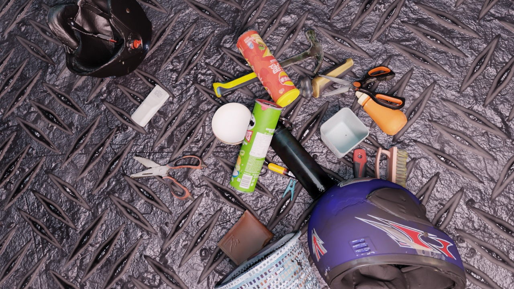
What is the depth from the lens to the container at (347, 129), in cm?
92.9
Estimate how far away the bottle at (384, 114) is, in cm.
95.6
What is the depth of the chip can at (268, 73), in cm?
97.9
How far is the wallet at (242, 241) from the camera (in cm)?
95.7
